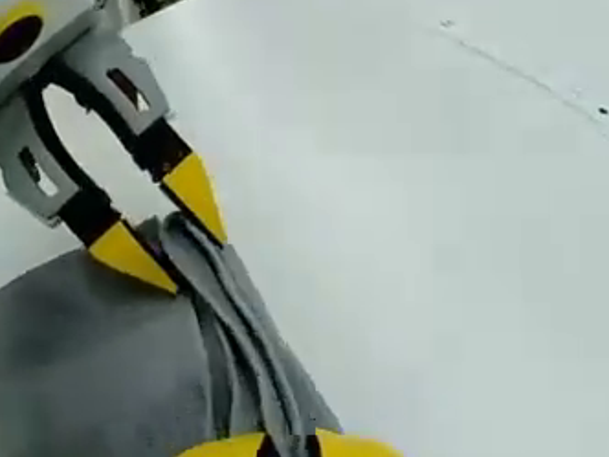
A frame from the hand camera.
| the towel near (83, 384) range from camera | 0.154m |
| the surface at (285, 72) range from camera | 0.362m |
| the surface at (66, 41) range from camera | 0.132m |
| the surface at (202, 456) range from camera | 0.079m |
| the surface at (221, 309) range from camera | 0.160m |
| the surface at (252, 241) range from camera | 0.240m |
| closer to camera (the surface at (276, 272) vs the surface at (503, 432)) | the surface at (503, 432) |
